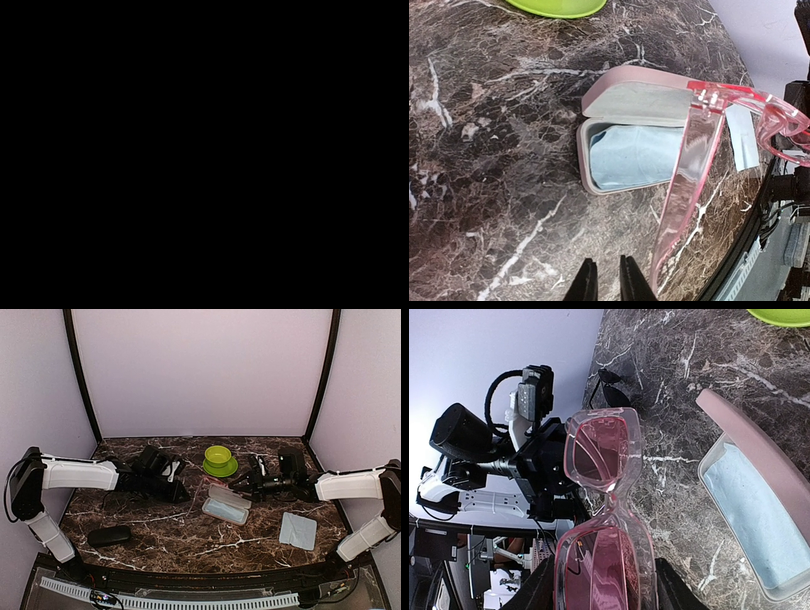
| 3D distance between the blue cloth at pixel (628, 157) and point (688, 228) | 132 mm |
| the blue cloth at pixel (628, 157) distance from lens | 216 mm |
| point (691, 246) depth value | 252 mm |
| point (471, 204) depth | 144 mm |
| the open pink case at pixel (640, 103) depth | 175 mm |
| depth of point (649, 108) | 189 mm |
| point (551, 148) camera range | 184 mm |
